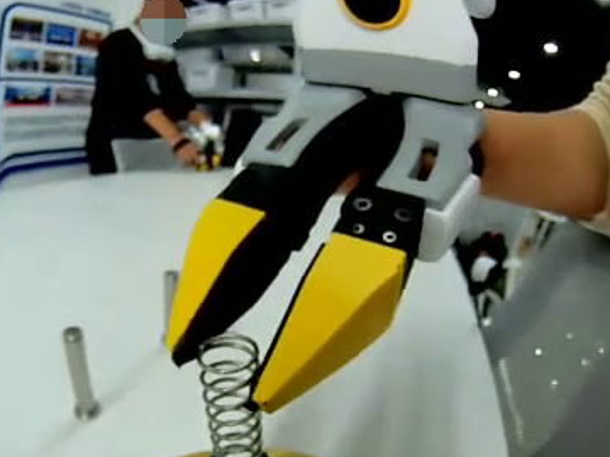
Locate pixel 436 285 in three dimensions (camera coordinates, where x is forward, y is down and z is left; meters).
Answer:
(0.482, 0.073, -0.188)

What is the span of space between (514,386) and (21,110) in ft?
8.259

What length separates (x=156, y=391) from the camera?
0.645 ft

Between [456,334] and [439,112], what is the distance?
28.2 centimetres

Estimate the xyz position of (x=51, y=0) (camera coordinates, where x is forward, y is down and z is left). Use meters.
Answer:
(1.605, -1.641, 1.527)

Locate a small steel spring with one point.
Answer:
(232, 400)

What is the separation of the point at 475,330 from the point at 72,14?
2805 mm

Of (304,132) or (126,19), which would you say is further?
(126,19)

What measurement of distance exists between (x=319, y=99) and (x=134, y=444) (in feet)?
0.640

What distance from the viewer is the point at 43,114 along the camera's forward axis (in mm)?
1811

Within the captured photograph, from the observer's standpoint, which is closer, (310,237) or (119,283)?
(119,283)

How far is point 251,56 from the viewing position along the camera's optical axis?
3637 millimetres

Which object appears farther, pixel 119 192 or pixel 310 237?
pixel 119 192

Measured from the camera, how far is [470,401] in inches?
9.25

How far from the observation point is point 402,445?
0.609 feet

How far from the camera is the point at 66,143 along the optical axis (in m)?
2.057

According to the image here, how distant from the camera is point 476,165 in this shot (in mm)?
127

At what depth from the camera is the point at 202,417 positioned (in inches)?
7.23
